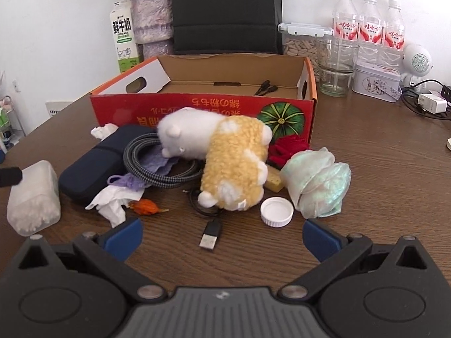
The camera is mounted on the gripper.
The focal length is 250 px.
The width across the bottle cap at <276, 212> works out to 0.031 metres.
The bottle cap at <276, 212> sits 0.218 metres from the camera.
